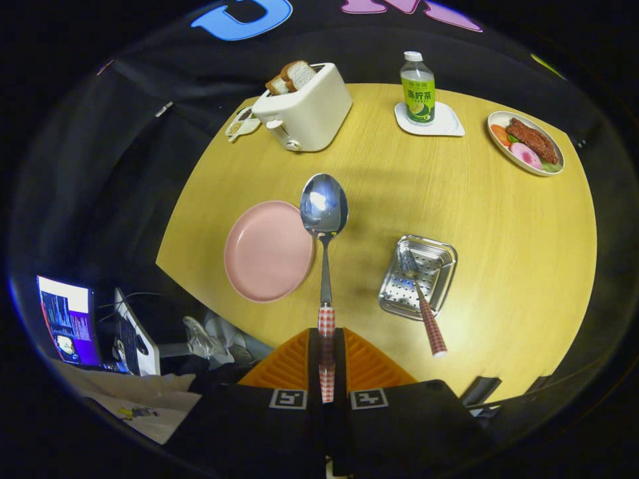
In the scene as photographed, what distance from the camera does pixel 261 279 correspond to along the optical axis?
0.405 meters

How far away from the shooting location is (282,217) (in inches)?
16.60

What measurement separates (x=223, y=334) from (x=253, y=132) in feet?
3.771

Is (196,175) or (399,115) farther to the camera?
(196,175)

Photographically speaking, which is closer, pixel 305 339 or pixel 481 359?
pixel 305 339

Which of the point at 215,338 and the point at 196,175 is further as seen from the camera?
the point at 215,338

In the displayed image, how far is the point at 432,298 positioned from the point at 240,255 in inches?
14.64

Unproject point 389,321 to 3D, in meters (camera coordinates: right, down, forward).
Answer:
(0.106, 0.145, 0.302)

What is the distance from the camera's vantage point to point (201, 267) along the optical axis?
1.610 feet

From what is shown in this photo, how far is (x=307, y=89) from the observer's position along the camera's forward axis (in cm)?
29.9

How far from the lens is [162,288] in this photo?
0.899 meters

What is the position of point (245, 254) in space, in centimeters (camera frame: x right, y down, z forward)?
(-15.2, 3.4, 43.2)

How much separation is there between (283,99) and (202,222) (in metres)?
0.407

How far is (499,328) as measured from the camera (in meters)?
0.223

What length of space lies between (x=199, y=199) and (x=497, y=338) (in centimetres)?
78.7

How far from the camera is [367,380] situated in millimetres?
74

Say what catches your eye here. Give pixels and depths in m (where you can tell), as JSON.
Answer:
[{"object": "wire cutlery holder", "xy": [438, 257]}, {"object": "fork", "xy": [421, 293]}, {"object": "spoon", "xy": [324, 219], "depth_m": 0.160}]

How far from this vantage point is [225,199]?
0.519 meters
